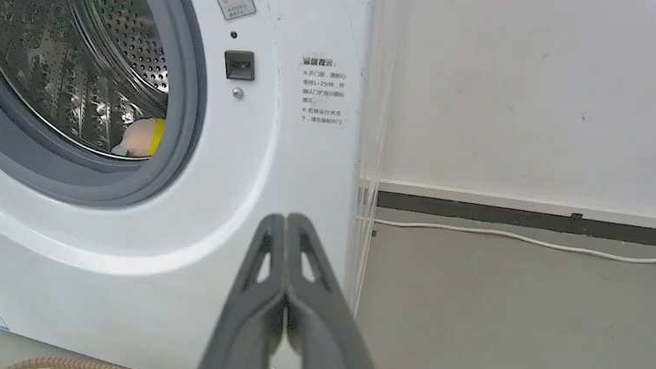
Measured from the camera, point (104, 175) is 45.4 cm away.
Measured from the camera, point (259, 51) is 31.1 cm away.
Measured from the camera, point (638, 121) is 79.1 cm away.
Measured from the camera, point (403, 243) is 88.2 cm away.
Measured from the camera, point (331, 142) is 31.7 cm away.
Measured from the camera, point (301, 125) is 31.4 cm away.
